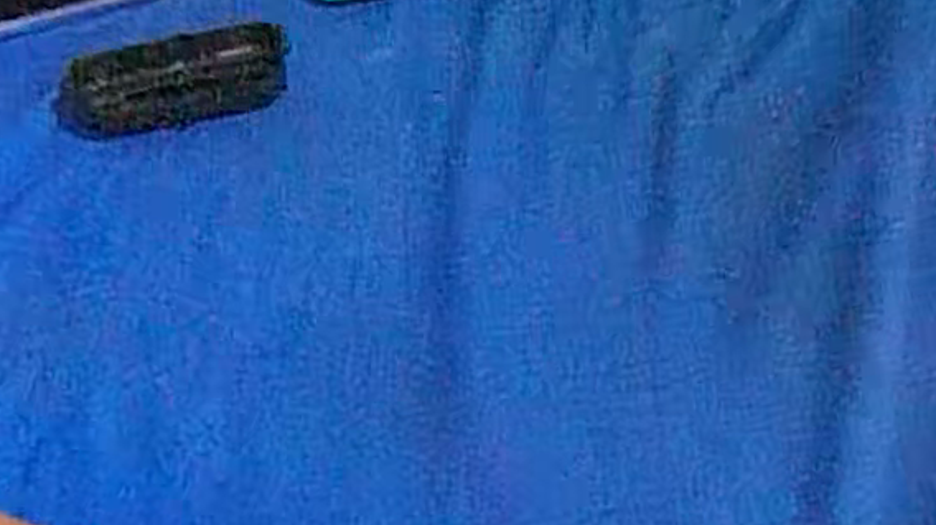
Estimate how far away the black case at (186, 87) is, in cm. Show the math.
Opposite edges: (55, 109), (285, 56)
True size ~ 12.6 cm
Apparent size = sqrt((285 - 55)**2 + (109 - 56)**2) = 236 px
Focal length ~ 1060 px
Distance from the camera = focal length * true size / apparent size = 1060 * 12.6 / 236 = 56.6 cm
